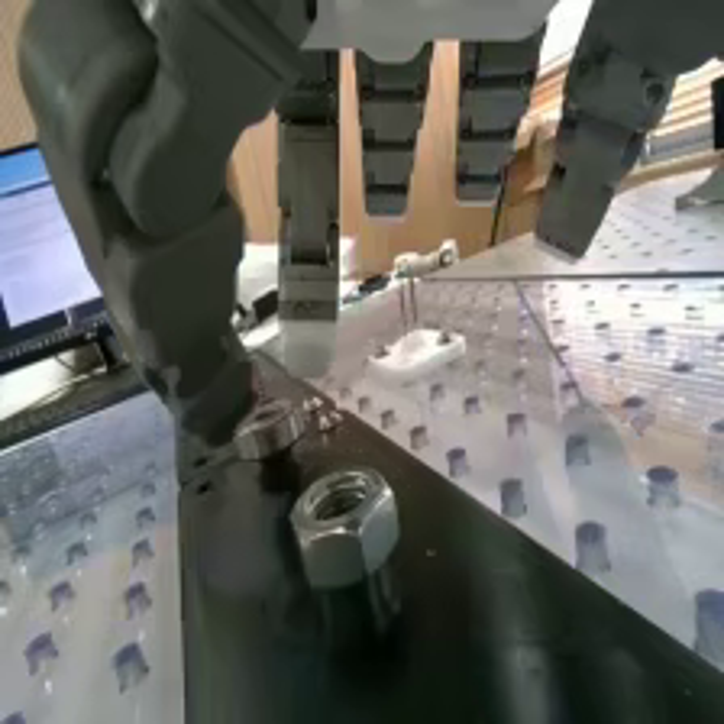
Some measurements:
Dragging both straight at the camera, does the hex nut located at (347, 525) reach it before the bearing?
Yes.
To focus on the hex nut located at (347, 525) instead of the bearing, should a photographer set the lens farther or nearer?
Nearer.
